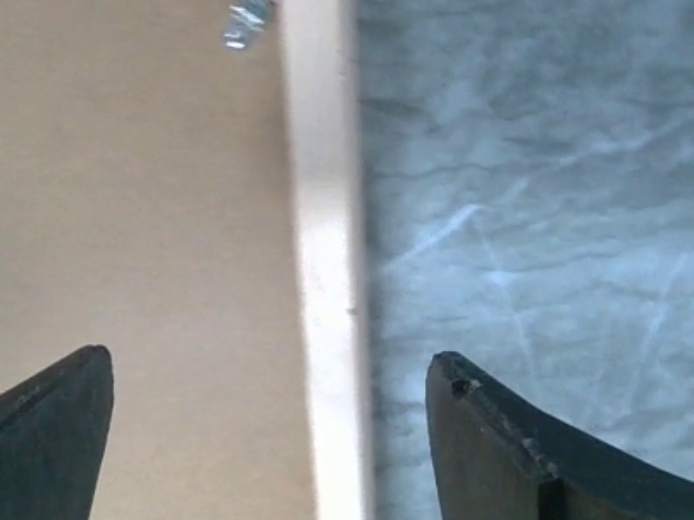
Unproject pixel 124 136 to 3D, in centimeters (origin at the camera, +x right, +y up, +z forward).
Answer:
(-6.6, 3.6, 21.6)

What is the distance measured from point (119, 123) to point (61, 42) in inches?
1.12

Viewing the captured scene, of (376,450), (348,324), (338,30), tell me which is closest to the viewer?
(338,30)

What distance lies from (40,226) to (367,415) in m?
0.12

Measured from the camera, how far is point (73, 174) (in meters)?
0.22

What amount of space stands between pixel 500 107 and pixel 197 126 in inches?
3.29

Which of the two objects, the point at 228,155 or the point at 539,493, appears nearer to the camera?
the point at 539,493

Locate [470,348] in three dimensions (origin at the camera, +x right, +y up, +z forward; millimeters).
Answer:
(36, -26, 222)

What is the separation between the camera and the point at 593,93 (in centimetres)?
19.5

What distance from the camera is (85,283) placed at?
0.750 feet

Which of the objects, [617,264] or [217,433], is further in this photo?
[217,433]

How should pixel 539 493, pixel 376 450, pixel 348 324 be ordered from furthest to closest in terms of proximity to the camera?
pixel 376 450
pixel 348 324
pixel 539 493

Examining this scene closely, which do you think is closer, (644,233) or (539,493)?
(539,493)

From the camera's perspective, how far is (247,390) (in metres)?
0.23

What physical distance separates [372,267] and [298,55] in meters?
0.06

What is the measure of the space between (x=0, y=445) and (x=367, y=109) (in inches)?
5.51

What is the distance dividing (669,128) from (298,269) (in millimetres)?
104

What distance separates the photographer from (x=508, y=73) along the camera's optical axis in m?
0.20

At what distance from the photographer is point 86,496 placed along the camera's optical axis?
0.13 m

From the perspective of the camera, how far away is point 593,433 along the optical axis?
22.4cm

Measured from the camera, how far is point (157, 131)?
214 mm

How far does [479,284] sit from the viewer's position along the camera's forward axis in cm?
21.5

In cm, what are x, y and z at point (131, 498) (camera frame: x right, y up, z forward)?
(-7.3, -8.1, 24.7)
